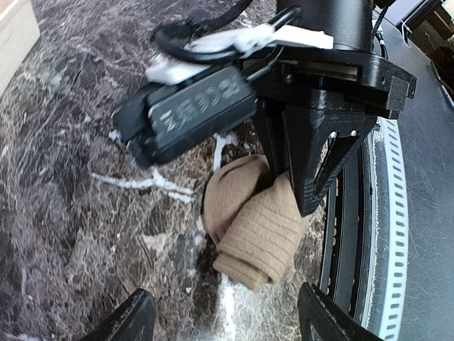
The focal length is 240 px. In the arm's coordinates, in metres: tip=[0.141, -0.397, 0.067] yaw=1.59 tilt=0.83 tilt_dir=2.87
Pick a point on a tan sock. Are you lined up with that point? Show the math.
Tan sock: at (245, 177)
Where the gripper would land if lowered straight down: (199, 286)
Gap right in the picture ≈ 0.026 m
Gap up in the picture ≈ 0.072 m
Picture right, in the arm's axes = (cos(yaw), sin(yaw)) = (cos(1.59), sin(1.59)) = (-0.019, 1.000)
Picture up, in the arm's axes = (-sin(yaw), cos(yaw)) = (-1.000, -0.019)
Move = gap right * picture right + gap up * picture up = 0.026 * (-0.019, 1.000) + 0.072 * (-1.000, -0.019) = (-0.072, 0.025) m
Target = tip + move = (0.141, -0.397) + (-0.072, 0.025) = (0.069, -0.372) m
Length of the move = sqrt((-0.072)^2 + 0.025^2) = 0.076 m
Lined up (within 0.02 m)? 0.076 >= 0.02, so no
